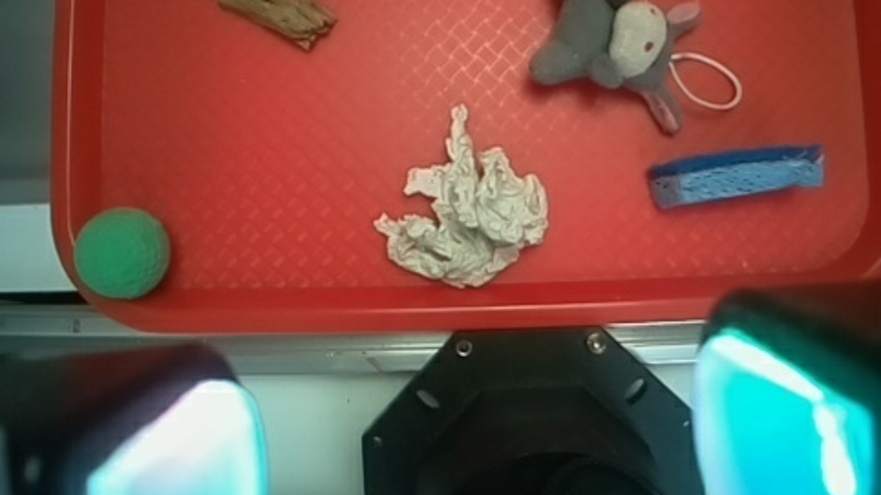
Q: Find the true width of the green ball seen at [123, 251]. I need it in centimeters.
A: 4.0 centimeters
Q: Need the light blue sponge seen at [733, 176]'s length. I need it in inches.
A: 3.1 inches
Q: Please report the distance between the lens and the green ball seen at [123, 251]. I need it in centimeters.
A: 25.0 centimeters
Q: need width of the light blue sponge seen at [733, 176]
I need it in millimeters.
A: 21 millimeters
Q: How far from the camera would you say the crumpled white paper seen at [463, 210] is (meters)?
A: 0.267 meters
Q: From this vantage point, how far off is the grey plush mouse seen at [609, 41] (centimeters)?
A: 25.5 centimeters
